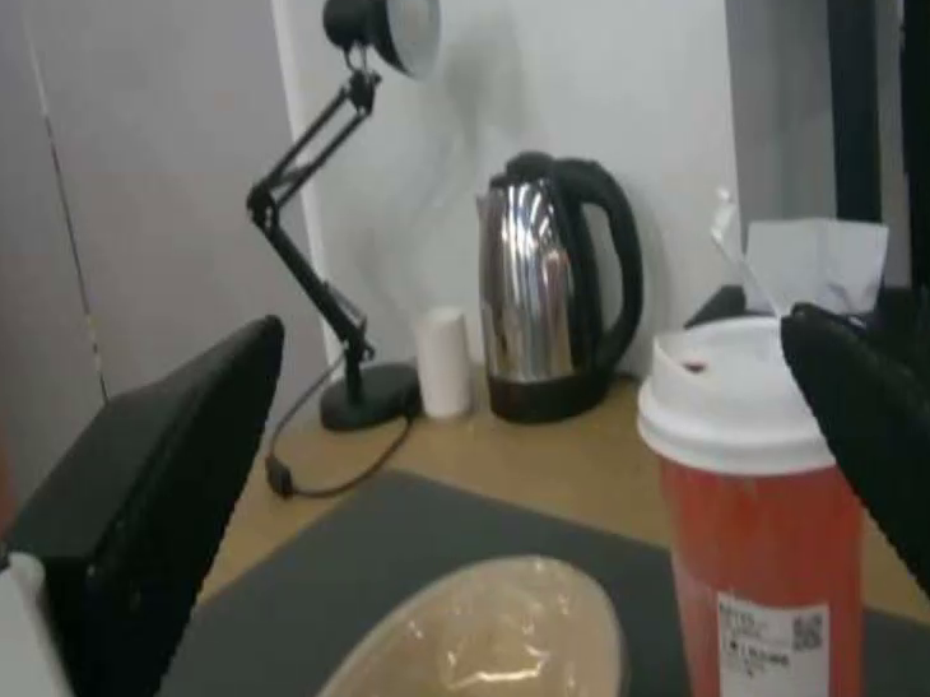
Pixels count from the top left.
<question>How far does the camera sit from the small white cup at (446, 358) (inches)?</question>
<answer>30.4</answer>
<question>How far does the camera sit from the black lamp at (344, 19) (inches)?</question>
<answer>28.9</answer>
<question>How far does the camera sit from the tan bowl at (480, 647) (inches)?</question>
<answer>14.4</answer>
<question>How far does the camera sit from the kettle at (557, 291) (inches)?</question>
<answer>28.4</answer>
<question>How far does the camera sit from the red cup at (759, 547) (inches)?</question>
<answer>8.6</answer>
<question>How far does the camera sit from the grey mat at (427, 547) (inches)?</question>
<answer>22.1</answer>
